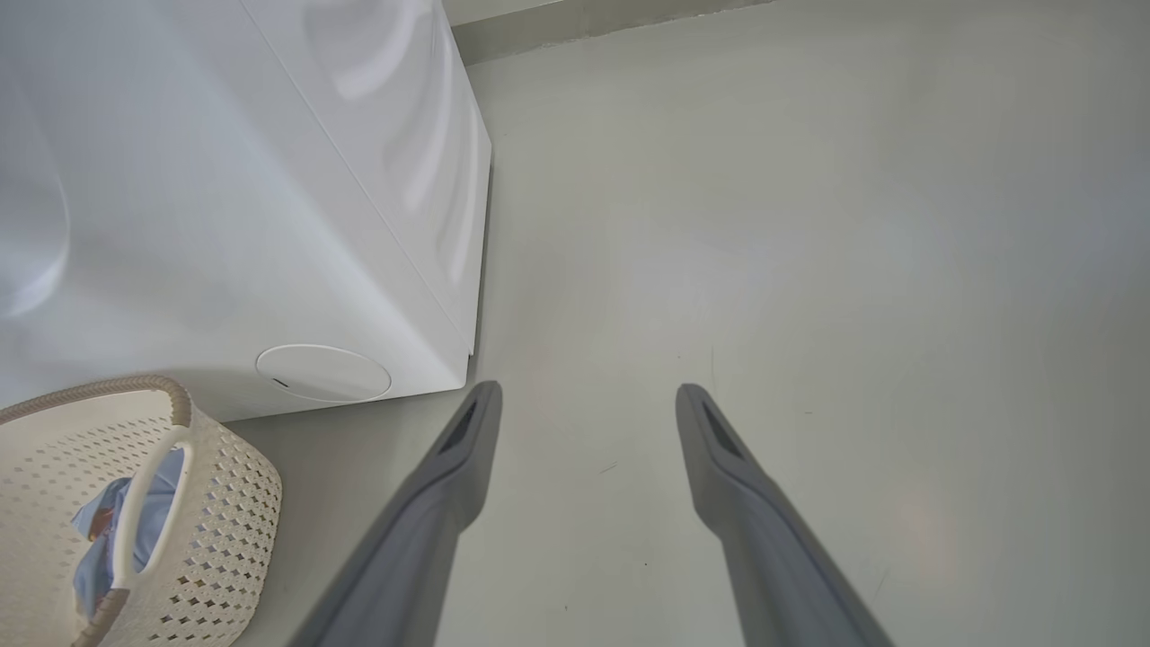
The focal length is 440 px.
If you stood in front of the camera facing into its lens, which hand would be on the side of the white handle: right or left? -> Right
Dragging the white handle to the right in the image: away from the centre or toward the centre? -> Toward the centre
